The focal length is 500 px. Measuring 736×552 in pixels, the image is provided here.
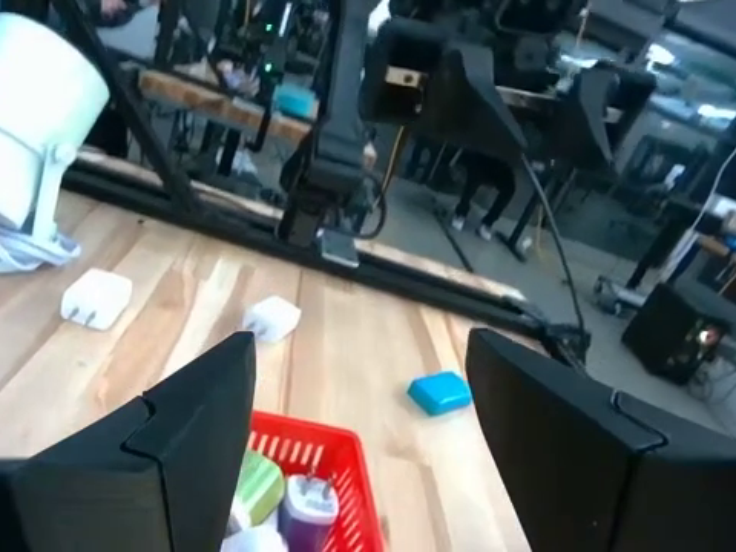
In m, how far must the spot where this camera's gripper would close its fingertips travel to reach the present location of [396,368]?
0.41

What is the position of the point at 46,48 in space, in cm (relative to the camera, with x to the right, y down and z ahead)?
(-25.5, -18.1, 37.3)

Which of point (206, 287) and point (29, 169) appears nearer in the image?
point (29, 169)

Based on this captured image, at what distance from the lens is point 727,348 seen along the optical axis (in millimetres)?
3159

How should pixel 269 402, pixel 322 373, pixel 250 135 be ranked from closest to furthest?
pixel 269 402 < pixel 322 373 < pixel 250 135

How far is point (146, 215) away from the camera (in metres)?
0.60

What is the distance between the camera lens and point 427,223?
402.6 centimetres

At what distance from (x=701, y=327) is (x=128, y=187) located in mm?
3333

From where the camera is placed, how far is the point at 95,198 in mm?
588

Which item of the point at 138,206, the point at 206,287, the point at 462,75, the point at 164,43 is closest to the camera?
the point at 462,75

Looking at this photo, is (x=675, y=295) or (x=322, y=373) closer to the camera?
(x=322, y=373)

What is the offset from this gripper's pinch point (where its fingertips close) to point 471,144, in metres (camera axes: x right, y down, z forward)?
(0.056, -0.091, 0.176)

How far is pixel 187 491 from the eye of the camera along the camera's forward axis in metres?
0.07

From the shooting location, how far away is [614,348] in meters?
3.34

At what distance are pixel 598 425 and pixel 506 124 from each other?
0.746 feet

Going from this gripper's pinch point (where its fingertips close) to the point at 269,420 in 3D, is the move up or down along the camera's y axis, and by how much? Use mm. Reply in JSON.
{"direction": "down", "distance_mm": 68}

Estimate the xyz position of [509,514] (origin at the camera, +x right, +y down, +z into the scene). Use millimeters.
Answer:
(106, 179, 386)

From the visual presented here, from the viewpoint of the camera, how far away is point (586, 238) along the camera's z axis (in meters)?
4.53

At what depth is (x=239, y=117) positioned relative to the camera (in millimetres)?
1518

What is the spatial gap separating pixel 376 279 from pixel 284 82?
4.189ft

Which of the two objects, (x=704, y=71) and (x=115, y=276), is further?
(x=704, y=71)

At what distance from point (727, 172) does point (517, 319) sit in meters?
3.80

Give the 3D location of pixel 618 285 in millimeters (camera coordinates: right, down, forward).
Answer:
(1979, 78, 4134)

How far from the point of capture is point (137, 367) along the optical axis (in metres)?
0.36

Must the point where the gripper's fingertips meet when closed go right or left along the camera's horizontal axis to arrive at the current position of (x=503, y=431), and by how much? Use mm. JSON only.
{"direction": "right", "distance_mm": 23}

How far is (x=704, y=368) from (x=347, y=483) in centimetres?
359.1

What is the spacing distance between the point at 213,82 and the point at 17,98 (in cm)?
143.6
